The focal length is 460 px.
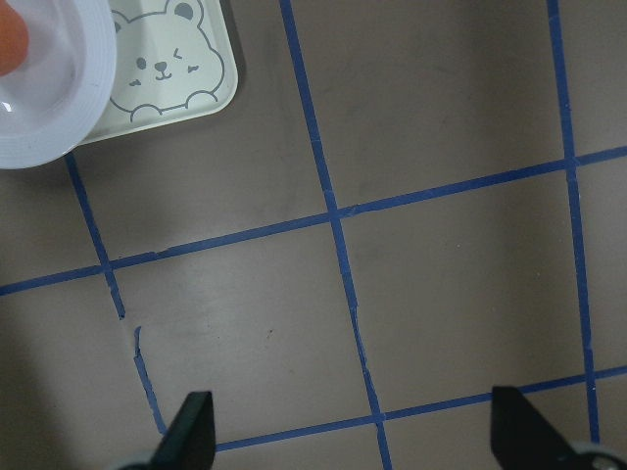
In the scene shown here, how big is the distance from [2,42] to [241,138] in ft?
0.693

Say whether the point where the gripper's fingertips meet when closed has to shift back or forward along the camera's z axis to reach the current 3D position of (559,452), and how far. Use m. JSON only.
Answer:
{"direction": "back", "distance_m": 0.050}

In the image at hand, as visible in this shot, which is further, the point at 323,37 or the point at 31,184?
the point at 31,184

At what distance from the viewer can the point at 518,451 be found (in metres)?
0.125

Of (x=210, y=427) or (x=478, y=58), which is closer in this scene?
(x=210, y=427)

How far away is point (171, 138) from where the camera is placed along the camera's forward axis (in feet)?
1.463

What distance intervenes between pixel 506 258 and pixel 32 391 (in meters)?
0.540

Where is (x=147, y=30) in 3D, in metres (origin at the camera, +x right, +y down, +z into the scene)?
(-0.155, -0.189, 0.420)

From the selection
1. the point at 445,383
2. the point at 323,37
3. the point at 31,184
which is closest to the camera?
the point at 323,37

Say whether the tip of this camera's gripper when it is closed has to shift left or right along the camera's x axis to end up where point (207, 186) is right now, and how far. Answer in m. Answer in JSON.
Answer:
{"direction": "left", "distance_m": 0.120}

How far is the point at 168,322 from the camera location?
49.0 cm

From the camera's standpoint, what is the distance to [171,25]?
0.419m

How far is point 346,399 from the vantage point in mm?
512

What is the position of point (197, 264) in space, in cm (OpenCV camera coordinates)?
(-12.3, 3.1, 47.6)

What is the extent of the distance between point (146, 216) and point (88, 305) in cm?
11.9

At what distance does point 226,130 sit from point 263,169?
0.168ft

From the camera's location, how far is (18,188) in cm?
46.0

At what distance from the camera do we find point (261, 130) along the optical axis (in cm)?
44.4

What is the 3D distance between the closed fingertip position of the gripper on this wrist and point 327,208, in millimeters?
313

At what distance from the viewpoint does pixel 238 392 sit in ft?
1.674

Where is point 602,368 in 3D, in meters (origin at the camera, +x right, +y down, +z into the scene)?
(0.316, 0.148, 0.500)

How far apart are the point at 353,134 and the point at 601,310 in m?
0.325

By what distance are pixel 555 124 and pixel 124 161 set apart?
16.65 inches

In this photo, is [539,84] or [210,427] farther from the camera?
[539,84]

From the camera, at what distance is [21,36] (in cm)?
40.3

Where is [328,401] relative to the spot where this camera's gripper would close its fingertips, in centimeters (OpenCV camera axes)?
(0.3, 13.0, 35.3)

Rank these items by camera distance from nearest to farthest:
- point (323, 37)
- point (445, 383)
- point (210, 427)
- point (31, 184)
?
1. point (210, 427)
2. point (323, 37)
3. point (31, 184)
4. point (445, 383)
